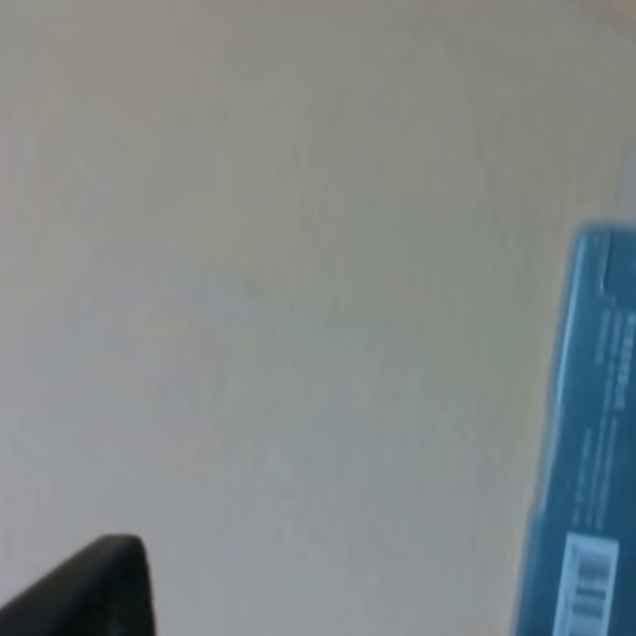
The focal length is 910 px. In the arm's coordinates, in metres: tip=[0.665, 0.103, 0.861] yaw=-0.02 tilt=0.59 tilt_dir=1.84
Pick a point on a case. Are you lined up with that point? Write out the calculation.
Case: pixel (611, 546)
Spot straight below the gripper: (531, 556)
Error right in the picture ≈ 0.019 m
Error up in the picture ≈ 0.002 m
Picture right, in the arm's axes = (cos(yaw), sin(yaw)) = (cos(-0.02), sin(-0.02)) = (1.000, -0.020)
Picture up, in the arm's axes = (-sin(yaw), cos(yaw)) = (0.020, 1.000)
Move = error right × picture right + error up × picture up = 0.019 × (1.000, -0.020) + 0.002 × (0.020, 1.000) = (0.019, 0.002) m
New position = tip + move = (0.665, 0.103) + (0.019, 0.002) = (0.684, 0.105) m
Distance to move = √(0.019² + 0.002²) = 0.019 m
Lined up (within 0.02 m)? 0.019 < 0.02, so yes
